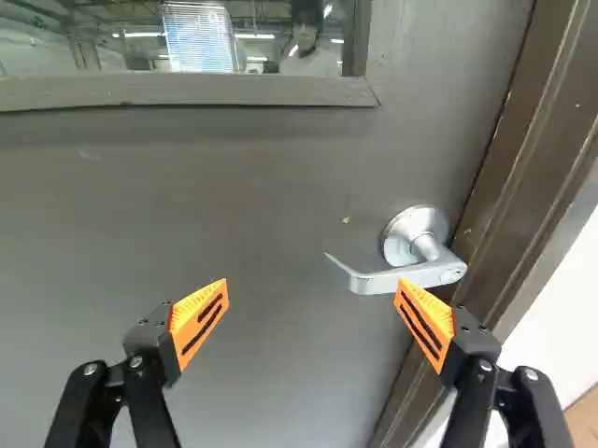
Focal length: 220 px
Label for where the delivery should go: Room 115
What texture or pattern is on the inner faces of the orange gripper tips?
Ridges and dark slots
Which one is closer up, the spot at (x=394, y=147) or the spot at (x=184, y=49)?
The spot at (x=184, y=49).
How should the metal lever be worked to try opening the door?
Grip it and press down gently
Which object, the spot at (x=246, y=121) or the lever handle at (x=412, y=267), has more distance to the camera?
The lever handle at (x=412, y=267).
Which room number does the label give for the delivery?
The label says the delivery should go to Room 115.
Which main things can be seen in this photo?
Door, window, lever handle, door frame, gripper fingers
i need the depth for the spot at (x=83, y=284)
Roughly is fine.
0.22 m.
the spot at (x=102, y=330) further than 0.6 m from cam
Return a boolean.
False
